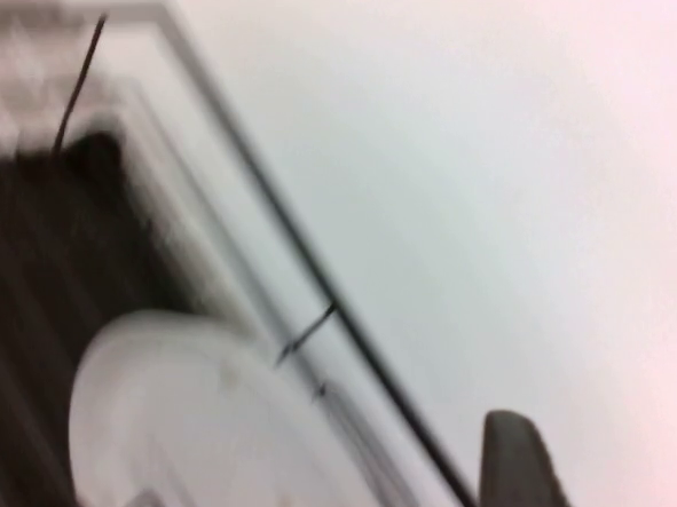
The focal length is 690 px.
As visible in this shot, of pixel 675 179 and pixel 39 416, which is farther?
pixel 39 416

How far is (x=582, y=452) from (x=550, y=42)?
0.622 feet

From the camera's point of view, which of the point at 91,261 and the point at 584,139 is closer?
the point at 584,139

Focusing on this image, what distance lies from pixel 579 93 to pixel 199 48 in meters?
0.236

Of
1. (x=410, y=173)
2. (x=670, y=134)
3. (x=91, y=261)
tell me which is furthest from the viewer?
(x=91, y=261)

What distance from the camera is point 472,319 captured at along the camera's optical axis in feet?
1.141

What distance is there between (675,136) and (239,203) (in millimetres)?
262

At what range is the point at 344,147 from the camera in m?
0.370

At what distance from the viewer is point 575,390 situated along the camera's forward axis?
0.323m

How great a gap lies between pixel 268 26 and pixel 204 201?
13.6cm

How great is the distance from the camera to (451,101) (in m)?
0.316

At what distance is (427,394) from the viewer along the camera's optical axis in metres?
0.384

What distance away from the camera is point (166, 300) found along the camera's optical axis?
0.478 metres

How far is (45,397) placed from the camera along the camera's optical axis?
40.5 centimetres

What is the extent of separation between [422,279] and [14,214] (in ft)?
0.880

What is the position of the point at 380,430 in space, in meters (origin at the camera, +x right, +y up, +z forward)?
(0.026, -0.107, 0.417)

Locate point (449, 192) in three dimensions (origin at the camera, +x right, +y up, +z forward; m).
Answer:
(0.053, 0.029, 0.333)

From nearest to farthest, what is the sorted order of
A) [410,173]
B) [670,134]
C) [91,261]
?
1. [670,134]
2. [410,173]
3. [91,261]

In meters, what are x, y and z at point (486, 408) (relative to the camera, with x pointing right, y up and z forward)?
(0.077, -0.080, 0.359)

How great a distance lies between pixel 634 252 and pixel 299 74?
19.3 centimetres

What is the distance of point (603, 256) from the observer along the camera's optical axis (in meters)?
0.292

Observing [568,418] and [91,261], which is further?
[91,261]

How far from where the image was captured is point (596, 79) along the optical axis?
27.1cm
